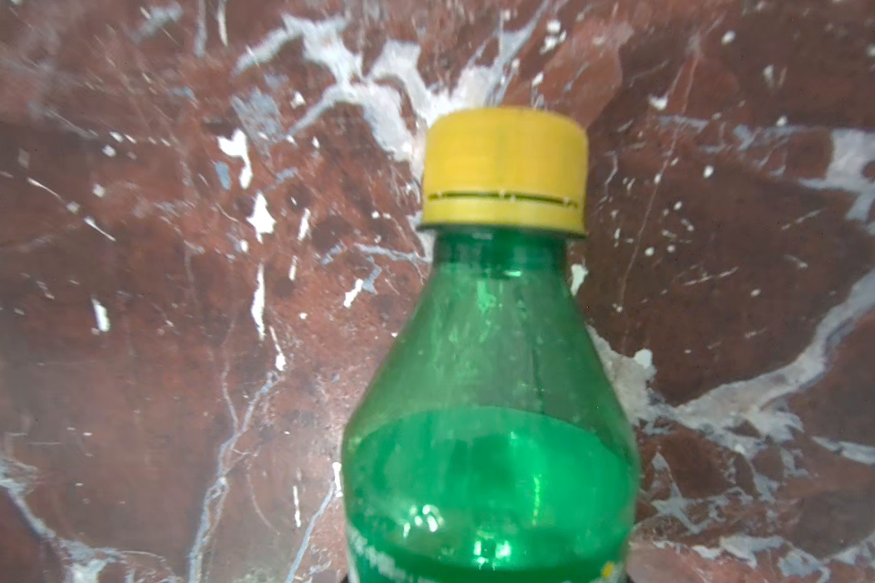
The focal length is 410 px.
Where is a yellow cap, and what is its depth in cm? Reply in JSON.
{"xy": [506, 156], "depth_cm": 6.7}
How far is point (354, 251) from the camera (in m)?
0.137
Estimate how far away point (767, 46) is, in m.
0.105
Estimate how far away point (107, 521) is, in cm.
17.8
